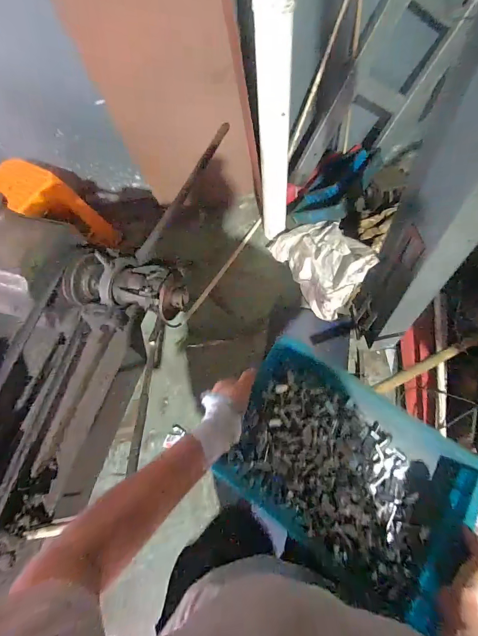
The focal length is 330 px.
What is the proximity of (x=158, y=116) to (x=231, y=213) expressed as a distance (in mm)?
642

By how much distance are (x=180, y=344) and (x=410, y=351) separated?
1001 mm

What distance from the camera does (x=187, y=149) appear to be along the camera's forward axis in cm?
177.8

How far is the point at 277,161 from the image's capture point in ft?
4.156

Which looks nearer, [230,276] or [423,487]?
[423,487]

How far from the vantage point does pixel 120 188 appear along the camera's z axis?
1.867m

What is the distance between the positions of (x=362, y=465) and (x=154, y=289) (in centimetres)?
43.6

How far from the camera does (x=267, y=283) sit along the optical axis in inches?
65.04

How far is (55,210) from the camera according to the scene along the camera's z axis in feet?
4.777

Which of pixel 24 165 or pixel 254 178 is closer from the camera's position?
pixel 24 165

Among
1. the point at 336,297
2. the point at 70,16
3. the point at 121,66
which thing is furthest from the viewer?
the point at 121,66

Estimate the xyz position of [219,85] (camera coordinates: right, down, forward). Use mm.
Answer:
(-94, -1226, 1588)

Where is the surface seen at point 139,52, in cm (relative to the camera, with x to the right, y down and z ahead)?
(-48.5, -132.1, 151.3)

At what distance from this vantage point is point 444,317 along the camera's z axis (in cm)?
123.9

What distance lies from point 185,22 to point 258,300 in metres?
1.378

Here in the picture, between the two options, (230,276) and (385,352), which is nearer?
(385,352)

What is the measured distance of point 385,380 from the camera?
4.351ft

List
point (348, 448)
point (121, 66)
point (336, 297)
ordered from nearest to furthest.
point (348, 448) → point (336, 297) → point (121, 66)

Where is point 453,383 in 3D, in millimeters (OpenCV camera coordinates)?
(856, 246, 1279)

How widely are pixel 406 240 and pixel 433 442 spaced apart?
0.621 m

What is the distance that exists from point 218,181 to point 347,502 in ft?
5.625

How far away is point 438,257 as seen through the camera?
85.3 cm

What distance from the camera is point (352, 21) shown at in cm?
117.4
